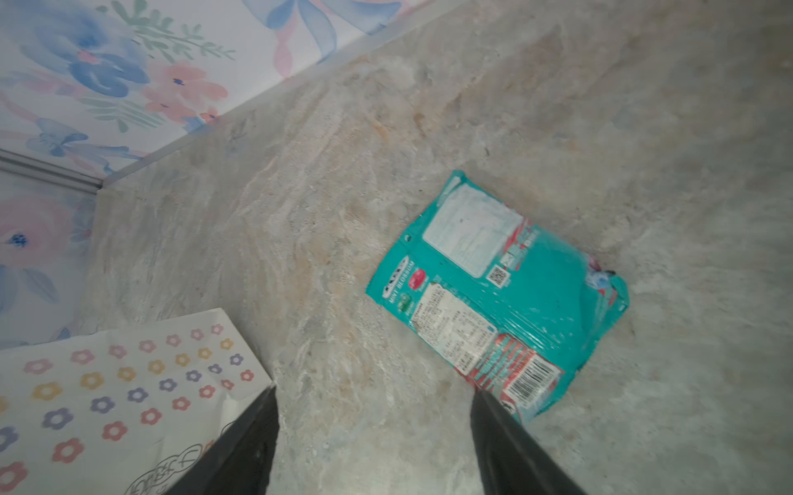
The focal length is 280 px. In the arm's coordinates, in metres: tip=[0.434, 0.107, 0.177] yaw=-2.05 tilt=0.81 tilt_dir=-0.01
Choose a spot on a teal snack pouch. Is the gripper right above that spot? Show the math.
Teal snack pouch: pixel (513, 305)
Going straight down, the gripper lands at: (460, 357)
Gap right in the image ≈ 0.044 m
Gap up in the image ≈ 0.037 m
Image right, in the arm's axes = (cos(yaw), sin(yaw)) = (cos(-2.05), sin(-2.05)) = (-0.461, -0.887)
Image up, in the arm's axes = (-sin(yaw), cos(yaw)) = (0.887, -0.461)
Move = gap right · image right + gap up · image up = 0.044 · (-0.461, -0.887) + 0.037 · (0.887, -0.461) = (0.013, -0.056) m
Target = tip + move = (0.434, 0.107) + (0.013, -0.056) = (0.447, 0.051) m
Length of the move = √(0.013² + (-0.056)²) = 0.057 m
Lined up (within 0.02 m)? 0.057 ≥ 0.02, so no
